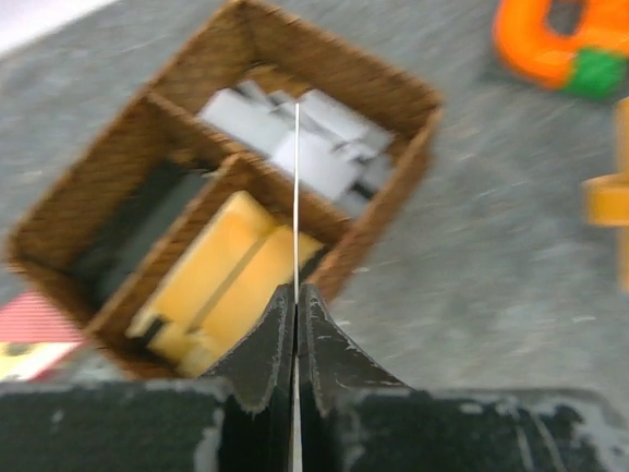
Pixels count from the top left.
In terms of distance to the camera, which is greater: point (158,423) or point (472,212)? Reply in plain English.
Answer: Between point (472,212) and point (158,423), the one that lies farther from the camera is point (472,212).
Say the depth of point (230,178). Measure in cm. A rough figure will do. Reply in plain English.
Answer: Relative to the camera, point (230,178) sits at a depth of 32 centimetres.
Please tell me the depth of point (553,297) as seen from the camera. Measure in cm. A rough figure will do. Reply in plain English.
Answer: From the look of it, point (553,297) is 33 centimetres from the camera.
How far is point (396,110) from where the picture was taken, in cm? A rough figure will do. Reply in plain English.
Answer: From where the picture was taken, point (396,110) is about 36 centimetres away.
